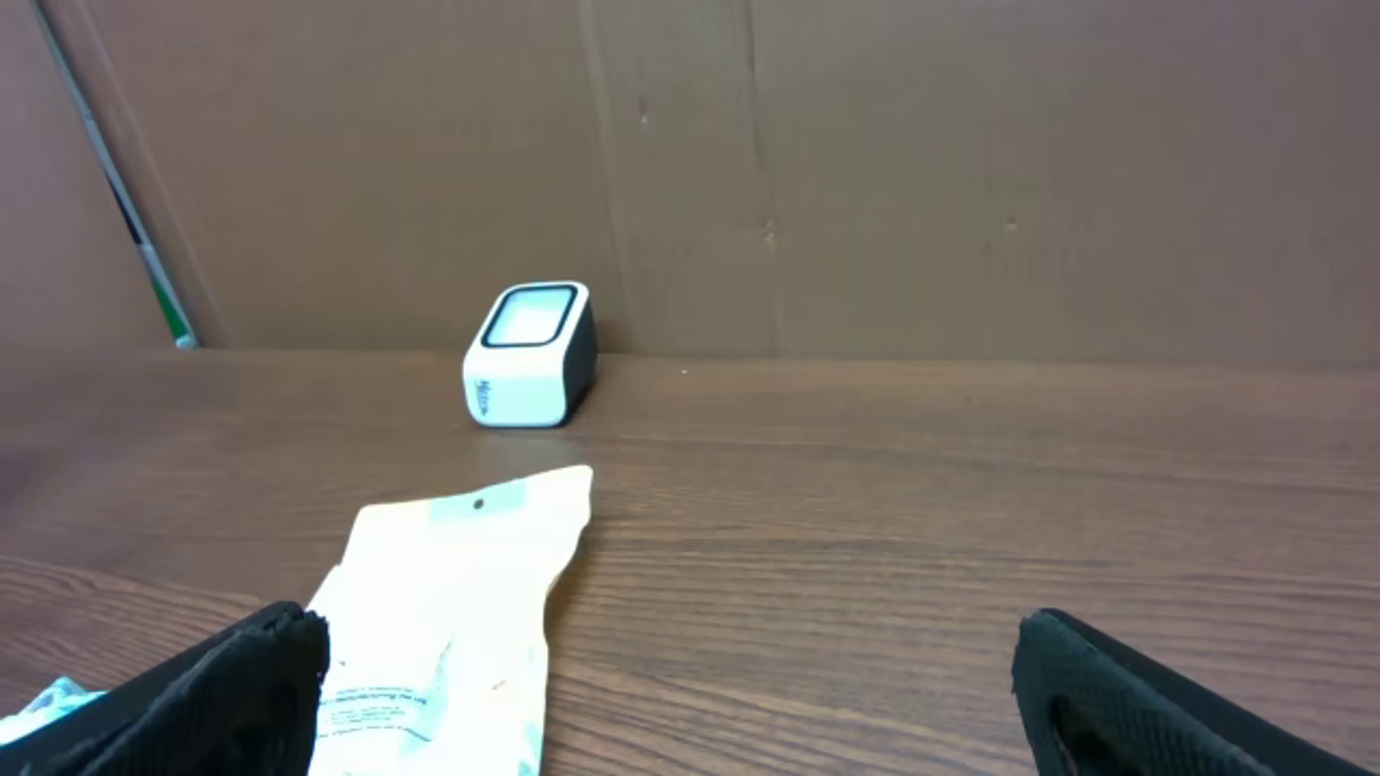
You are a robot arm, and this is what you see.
### I'd like to know the width of the scanner. Give it in centimeters.
11.0

### Figure out whether the pouch or the scanner is nearer the camera.
pouch

